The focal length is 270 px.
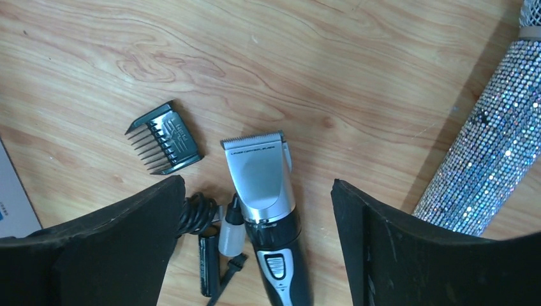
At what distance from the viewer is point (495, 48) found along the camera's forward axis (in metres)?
0.165

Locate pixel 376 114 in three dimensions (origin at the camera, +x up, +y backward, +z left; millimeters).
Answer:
(26, -188, -75)

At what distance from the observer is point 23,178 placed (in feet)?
0.821

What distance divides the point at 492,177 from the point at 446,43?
85 millimetres

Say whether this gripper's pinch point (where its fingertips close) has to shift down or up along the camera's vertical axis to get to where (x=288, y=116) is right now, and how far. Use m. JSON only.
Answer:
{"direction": "up", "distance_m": 0.043}

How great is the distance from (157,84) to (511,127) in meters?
0.222

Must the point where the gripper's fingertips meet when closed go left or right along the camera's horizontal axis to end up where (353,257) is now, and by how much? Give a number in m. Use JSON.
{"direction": "right", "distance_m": 0.041}

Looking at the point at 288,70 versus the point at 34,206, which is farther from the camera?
the point at 34,206

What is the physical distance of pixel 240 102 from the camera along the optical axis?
19.8 cm

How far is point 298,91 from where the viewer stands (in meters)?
0.190

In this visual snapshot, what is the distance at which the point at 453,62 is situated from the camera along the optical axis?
0.560 feet

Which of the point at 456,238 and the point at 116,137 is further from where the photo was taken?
the point at 116,137

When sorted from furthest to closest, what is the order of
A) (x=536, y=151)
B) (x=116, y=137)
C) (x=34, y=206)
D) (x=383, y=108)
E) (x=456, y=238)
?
(x=34, y=206)
(x=116, y=137)
(x=383, y=108)
(x=536, y=151)
(x=456, y=238)

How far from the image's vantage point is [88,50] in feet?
0.659

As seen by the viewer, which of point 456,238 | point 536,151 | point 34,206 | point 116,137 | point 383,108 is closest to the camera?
point 456,238

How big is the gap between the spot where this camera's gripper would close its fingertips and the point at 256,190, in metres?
0.033

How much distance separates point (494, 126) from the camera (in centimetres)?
14.7

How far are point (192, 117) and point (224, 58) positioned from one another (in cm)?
5.0

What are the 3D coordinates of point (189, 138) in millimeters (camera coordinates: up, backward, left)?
(10, -203, 58)

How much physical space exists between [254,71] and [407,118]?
11.0 cm

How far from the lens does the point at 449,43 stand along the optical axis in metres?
0.167

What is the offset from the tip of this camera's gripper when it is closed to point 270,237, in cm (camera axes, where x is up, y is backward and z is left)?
(-4.0, -3.5, -0.8)

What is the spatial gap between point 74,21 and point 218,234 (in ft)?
0.637

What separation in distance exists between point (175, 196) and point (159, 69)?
0.106 meters

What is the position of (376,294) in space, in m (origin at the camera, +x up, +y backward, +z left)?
(-0.047, -0.090, -0.036)

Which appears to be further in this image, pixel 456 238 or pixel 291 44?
pixel 291 44

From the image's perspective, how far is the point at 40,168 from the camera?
24.4 centimetres
